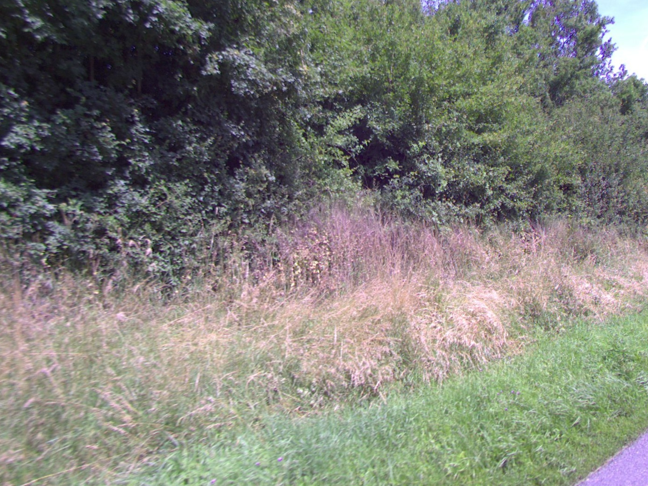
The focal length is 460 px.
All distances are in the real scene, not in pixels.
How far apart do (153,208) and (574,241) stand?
39.2ft

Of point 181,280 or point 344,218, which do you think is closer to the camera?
point 181,280

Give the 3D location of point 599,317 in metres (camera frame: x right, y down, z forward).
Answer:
(4.82, 1.25, 7.83)

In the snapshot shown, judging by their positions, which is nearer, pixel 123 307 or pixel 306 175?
pixel 123 307

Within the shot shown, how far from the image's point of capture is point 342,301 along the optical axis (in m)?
7.17

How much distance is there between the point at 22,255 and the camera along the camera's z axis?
5.51m

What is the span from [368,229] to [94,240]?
4.64 metres

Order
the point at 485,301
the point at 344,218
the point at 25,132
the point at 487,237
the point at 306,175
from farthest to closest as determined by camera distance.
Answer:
1. the point at 487,237
2. the point at 306,175
3. the point at 344,218
4. the point at 485,301
5. the point at 25,132

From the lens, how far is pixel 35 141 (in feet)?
18.3

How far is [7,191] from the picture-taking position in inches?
209

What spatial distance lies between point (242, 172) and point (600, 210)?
41.2 feet

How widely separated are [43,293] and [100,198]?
1.24 metres

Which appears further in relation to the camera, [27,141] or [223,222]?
[223,222]

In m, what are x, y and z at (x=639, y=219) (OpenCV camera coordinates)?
(12.14, -0.87, 17.01)

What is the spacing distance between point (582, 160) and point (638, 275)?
16.5 ft

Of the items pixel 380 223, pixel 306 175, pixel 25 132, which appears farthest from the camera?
pixel 306 175

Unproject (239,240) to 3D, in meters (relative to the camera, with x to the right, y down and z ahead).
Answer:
(-1.28, -0.04, 7.17)

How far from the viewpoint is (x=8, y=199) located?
5.47 meters

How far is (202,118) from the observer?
6.59 meters

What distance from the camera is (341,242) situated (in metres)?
8.15

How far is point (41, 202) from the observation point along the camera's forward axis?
553cm

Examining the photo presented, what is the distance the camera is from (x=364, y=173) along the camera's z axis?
10.1 metres

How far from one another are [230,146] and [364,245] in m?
2.65
